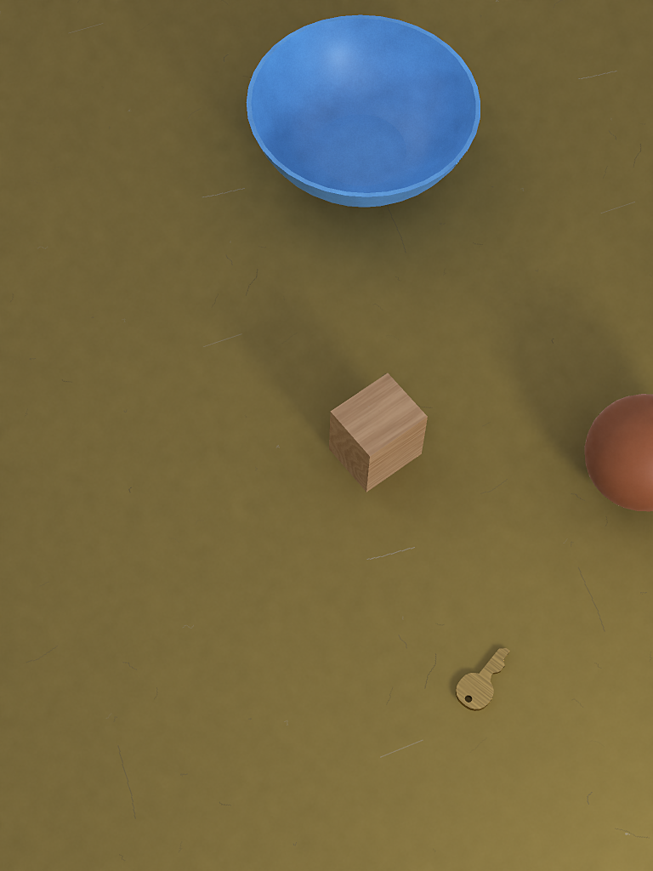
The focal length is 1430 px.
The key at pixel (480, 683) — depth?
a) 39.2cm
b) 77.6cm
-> b)
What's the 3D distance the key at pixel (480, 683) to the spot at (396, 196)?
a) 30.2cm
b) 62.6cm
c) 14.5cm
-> a)
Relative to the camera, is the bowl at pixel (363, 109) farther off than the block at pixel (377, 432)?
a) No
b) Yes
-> b)
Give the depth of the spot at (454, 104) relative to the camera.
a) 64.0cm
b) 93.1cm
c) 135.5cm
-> b)
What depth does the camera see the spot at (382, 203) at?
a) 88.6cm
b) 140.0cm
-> a)
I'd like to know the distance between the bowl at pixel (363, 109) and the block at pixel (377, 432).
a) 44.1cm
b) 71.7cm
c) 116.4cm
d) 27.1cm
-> d)
